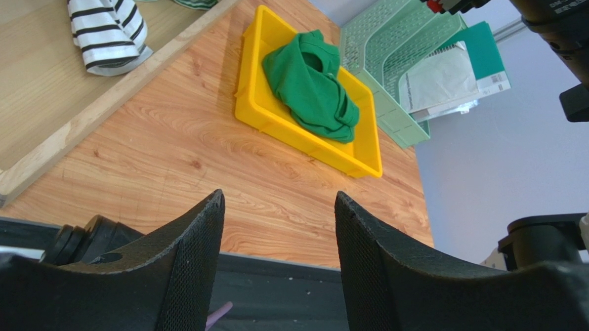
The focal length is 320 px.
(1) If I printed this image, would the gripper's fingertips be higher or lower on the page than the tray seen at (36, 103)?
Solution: lower
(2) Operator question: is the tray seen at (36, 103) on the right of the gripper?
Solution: no
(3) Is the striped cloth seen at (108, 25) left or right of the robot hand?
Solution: left
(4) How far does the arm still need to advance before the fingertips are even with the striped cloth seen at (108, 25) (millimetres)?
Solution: 266
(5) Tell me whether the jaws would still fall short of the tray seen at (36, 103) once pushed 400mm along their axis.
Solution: no
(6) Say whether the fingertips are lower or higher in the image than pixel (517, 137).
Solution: lower
